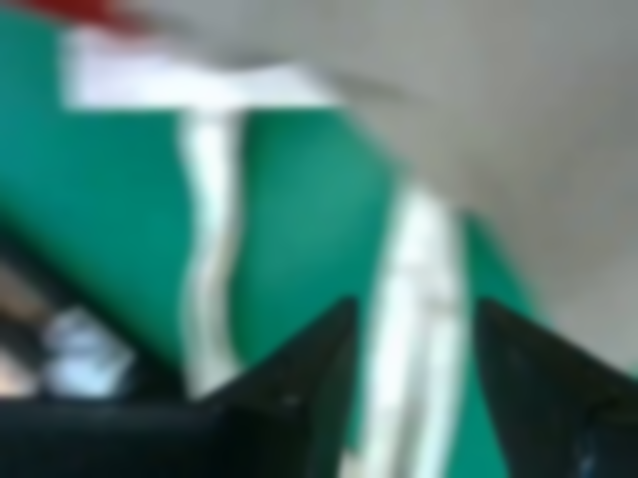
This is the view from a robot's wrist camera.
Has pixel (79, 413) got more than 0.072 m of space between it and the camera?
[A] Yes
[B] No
B
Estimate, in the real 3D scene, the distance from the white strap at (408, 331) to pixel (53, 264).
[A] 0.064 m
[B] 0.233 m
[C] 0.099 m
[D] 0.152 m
B
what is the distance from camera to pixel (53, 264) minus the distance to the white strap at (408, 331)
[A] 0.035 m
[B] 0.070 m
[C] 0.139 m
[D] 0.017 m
B
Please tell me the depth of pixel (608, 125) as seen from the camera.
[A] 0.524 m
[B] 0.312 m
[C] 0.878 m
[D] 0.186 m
D
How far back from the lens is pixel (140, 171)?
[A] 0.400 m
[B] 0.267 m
B
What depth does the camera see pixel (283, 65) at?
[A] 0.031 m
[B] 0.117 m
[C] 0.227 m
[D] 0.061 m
C
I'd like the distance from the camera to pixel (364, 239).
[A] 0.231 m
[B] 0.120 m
A
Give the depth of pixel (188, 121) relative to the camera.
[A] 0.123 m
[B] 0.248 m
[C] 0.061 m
B
